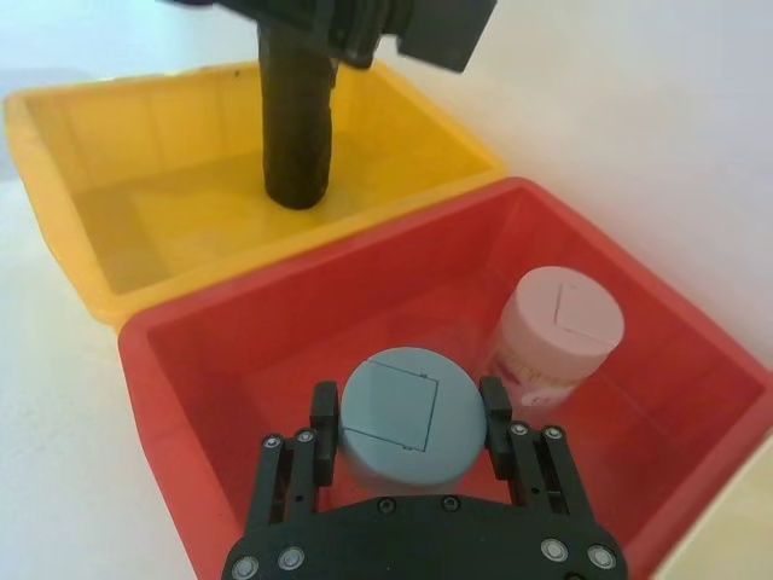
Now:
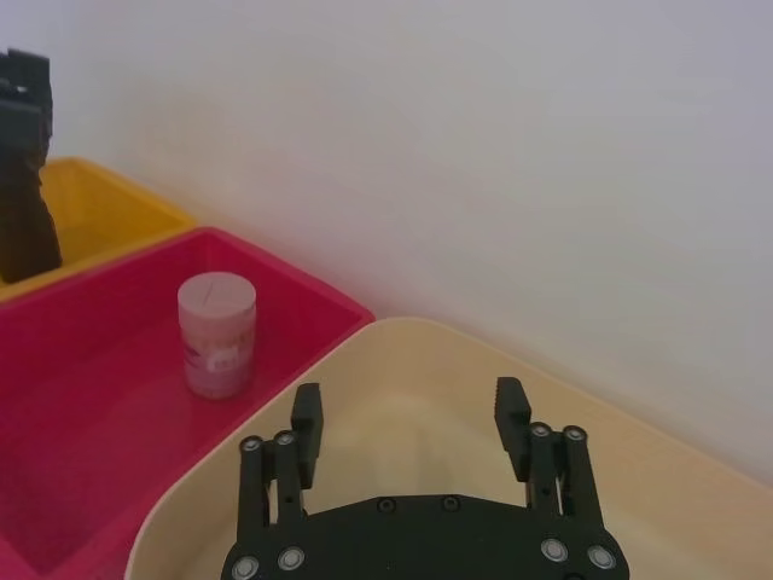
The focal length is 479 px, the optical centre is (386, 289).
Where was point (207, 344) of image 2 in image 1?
[535, 376]
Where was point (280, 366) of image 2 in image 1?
[585, 397]
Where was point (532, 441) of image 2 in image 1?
on the gripper
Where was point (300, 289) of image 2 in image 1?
[655, 307]
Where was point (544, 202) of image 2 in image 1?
out of view
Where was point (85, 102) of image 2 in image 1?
out of view
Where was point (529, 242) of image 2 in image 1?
out of view
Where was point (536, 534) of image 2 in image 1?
on the gripper
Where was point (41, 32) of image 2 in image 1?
out of view
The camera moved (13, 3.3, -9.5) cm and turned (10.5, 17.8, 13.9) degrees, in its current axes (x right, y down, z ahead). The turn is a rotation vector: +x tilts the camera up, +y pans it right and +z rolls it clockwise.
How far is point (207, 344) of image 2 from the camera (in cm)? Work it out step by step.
Same point in image 1: (535, 376)
Lens distortion: small
With the camera's turn undone = (535, 376) rotated by (-10.5, -17.8, -13.9) degrees = (413, 442)
Shift in x = 413 - 207 = 206 px
Pixels from centre = 413 - 386 = 27 px
Depth = (focal length * move right - pixels from centre * move ahead) / shift = (479 * 13 - 27 * (-9.5)) / 206 = (6227 - (-256.5)) / 206 = 6483.5 / 206 = 31.5 cm
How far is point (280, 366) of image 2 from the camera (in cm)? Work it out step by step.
Same point in image 1: (585, 397)
Lens distortion: small
With the camera's turn undone = (585, 397) rotated by (-10.5, -17.8, -13.9) degrees = (462, 448)
Shift in x = 462 - 280 = 182 px
Pixels from centre = 462 - 386 = 76 px
Depth = (focal length * move right - pixels from centre * move ahead) / shift = (479 * 13 - 76 * (-9.5)) / 182 = (6227 - (-722)) / 182 = 6949 / 182 = 38.2 cm
